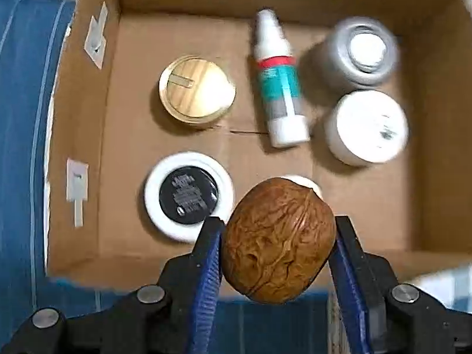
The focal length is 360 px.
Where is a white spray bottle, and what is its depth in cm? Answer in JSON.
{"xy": [279, 80], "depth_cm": 32.3}
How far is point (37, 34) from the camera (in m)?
0.31
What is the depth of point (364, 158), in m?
0.31
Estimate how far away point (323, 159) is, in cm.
34.7
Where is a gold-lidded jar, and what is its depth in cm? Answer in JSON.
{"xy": [197, 93], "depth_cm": 30.2}
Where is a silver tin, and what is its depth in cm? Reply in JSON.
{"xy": [357, 54], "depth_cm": 31.2}
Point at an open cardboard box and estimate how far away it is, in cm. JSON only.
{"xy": [441, 109], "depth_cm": 33.7}
